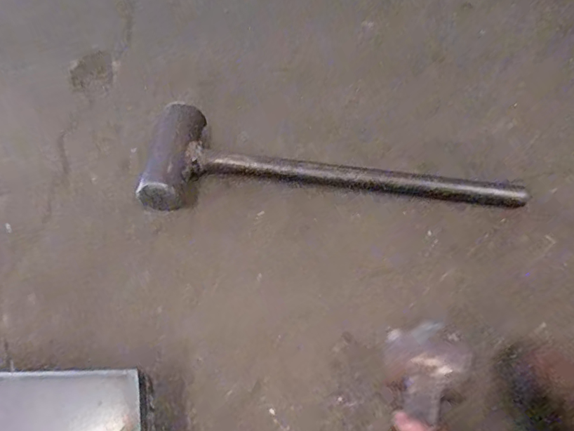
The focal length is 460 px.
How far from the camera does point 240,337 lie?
597mm

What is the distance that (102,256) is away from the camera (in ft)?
2.18

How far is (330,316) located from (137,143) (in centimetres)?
41.5

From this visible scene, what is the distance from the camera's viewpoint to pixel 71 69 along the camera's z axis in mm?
828

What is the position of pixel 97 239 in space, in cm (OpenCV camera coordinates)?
(-27.8, 3.6, 67.6)

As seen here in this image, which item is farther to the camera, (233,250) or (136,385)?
(233,250)

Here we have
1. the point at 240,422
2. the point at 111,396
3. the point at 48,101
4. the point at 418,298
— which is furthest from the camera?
the point at 48,101

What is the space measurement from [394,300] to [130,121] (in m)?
0.52

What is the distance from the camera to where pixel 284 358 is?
0.58 meters

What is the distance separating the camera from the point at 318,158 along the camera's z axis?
2.512 ft

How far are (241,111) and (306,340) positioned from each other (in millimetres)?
409

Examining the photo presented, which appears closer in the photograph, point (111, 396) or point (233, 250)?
point (111, 396)

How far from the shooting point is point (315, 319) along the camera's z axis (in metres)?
0.61

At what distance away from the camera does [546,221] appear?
0.66 meters

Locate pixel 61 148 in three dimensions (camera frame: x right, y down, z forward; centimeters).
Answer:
(-36.6, -10.9, 74.5)

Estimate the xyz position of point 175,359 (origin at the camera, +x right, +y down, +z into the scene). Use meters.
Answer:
(-0.141, 0.181, 0.578)

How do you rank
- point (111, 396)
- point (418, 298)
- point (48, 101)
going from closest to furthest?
point (111, 396), point (418, 298), point (48, 101)

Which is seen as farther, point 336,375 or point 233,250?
point 233,250

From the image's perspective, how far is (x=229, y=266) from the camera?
2.106ft

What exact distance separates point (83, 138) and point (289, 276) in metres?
0.41

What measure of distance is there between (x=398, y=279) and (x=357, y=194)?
13.5 centimetres

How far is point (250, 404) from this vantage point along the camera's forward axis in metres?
0.55

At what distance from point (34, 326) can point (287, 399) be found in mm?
346
